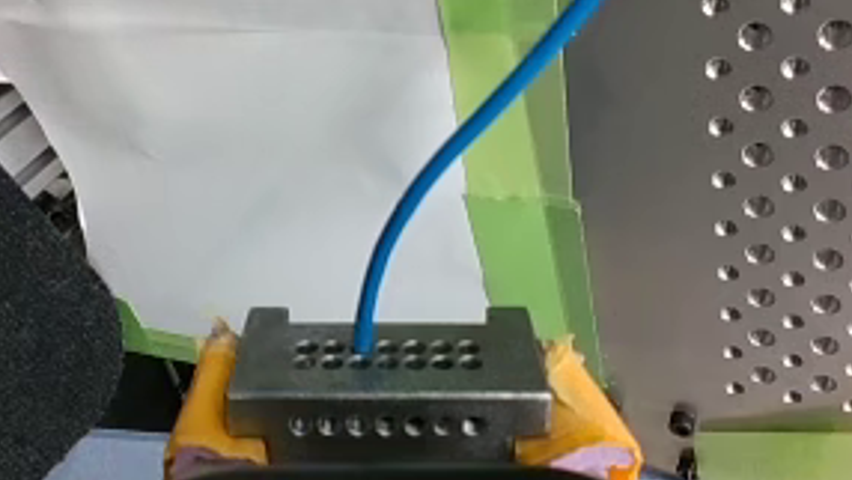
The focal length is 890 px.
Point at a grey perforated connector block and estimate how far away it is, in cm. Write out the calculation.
Location: (433, 400)
Opposite edges: (230, 384), (546, 384)
Apparent size = 546 - 230 = 316 px
True size ~ 4.5 cm
Distance from the camera = focal length * true size / apparent size = 890 * 4.5 / 316 = 12.7 cm
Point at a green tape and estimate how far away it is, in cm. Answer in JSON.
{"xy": [820, 478], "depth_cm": 33.8}
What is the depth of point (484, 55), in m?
0.288
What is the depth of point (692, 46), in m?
0.256
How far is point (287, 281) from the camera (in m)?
0.429
